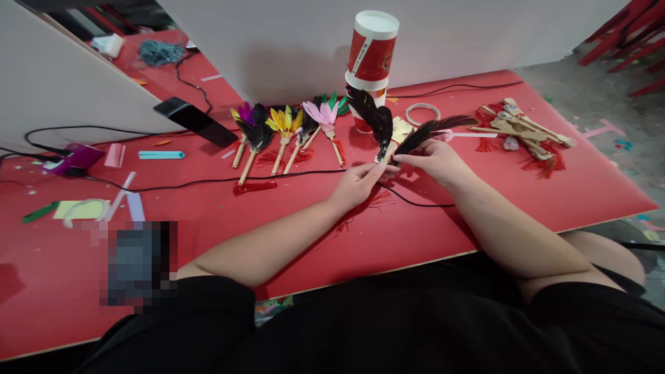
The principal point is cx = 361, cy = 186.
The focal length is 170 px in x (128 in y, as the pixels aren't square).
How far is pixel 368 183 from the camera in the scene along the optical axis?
0.939ft

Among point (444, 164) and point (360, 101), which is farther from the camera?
point (444, 164)

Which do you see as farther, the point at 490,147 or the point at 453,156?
the point at 490,147

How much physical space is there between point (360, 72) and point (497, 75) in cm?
49.9

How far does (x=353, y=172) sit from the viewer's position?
301 mm

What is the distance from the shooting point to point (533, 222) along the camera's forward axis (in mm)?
254

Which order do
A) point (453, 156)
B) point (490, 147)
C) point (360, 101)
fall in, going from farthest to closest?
1. point (490, 147)
2. point (453, 156)
3. point (360, 101)

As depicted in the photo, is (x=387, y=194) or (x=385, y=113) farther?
(x=387, y=194)

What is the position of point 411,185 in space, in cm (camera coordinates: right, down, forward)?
(11.1, -0.2, 37.6)

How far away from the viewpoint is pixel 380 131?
25.9 cm

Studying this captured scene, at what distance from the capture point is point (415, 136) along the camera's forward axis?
0.29 metres

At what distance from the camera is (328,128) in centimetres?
42.8

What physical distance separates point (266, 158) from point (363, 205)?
11.04 inches

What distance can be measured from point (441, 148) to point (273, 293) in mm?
457

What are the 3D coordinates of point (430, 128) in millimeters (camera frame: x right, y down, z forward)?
(113, -125, 278)

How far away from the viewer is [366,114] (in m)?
0.24

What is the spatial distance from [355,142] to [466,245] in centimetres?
38.0

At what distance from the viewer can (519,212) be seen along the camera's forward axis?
259 mm

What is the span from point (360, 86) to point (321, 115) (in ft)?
0.64

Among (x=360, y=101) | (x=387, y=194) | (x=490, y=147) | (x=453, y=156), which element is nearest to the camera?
(x=360, y=101)

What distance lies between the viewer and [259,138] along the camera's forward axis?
0.42 m

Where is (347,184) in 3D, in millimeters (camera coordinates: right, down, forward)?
(-24, -4, 284)

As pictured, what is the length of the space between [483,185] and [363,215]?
22.3cm
